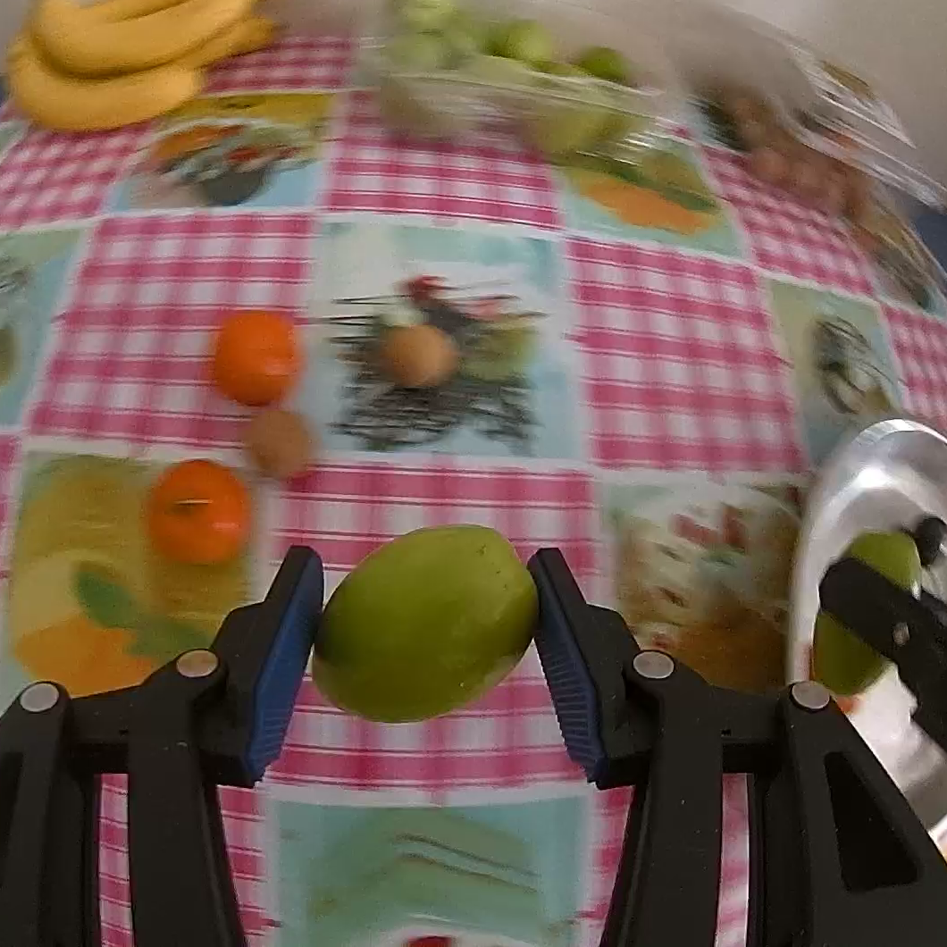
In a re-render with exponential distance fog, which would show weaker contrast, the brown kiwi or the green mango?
The brown kiwi.
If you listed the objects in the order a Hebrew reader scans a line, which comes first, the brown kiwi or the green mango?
The green mango.
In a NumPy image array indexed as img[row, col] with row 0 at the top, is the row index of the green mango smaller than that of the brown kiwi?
No.
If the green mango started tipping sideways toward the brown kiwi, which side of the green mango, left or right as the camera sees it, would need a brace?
Left.
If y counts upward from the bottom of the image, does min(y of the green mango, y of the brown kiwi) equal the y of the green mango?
Yes.
